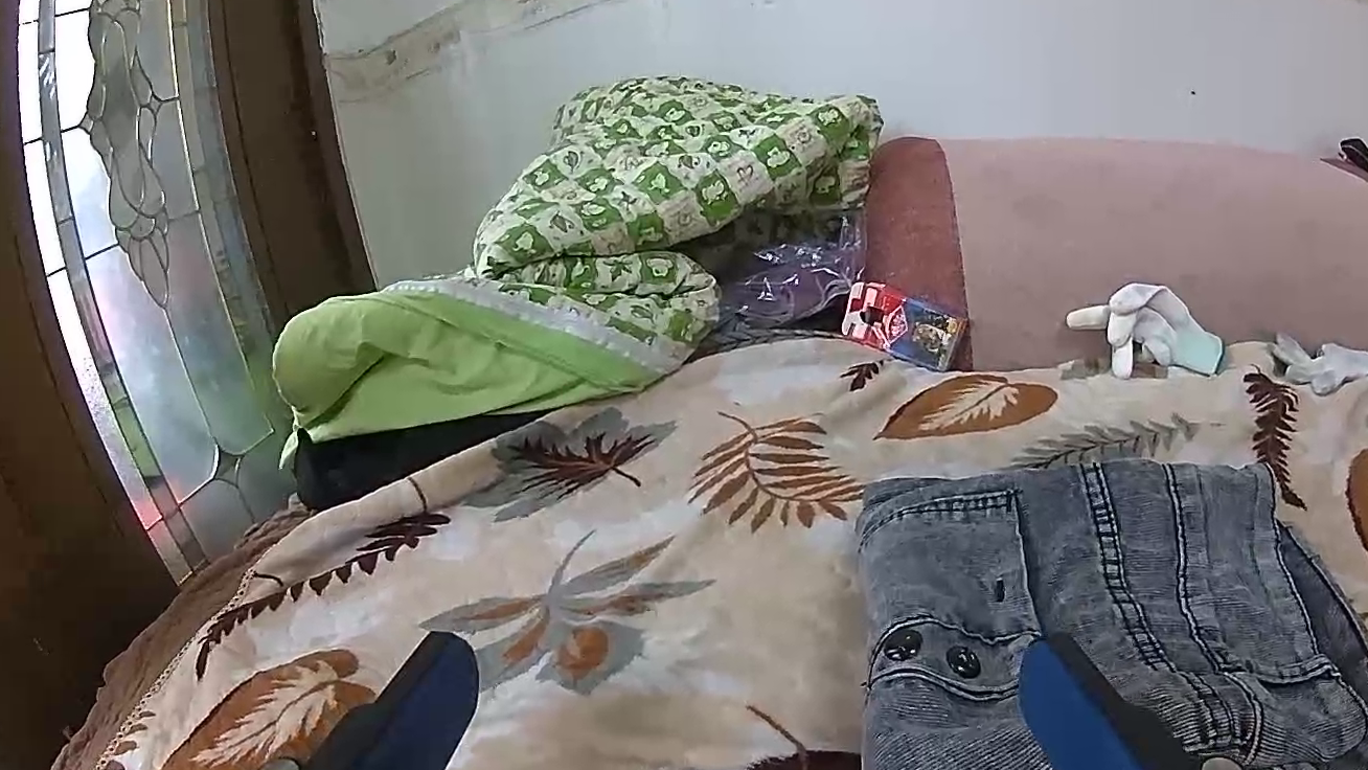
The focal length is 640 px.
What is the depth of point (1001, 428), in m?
0.470
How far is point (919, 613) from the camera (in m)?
0.229
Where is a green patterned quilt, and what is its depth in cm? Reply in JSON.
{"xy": [580, 297], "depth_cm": 54.6}
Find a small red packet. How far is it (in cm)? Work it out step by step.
Location: (889, 320)
Endpoints: (847, 303), (958, 348)
Size in the image = sqrt((958 - 847)**2 + (348 - 303)**2) = 120 px
Actual size ~ 12.0 cm
Depth = focal length * actual size / size in the image = 640 * 12.0 / 120 = 64.0 cm
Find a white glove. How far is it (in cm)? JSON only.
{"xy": [1144, 316], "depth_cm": 52.0}
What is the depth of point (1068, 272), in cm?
55.2
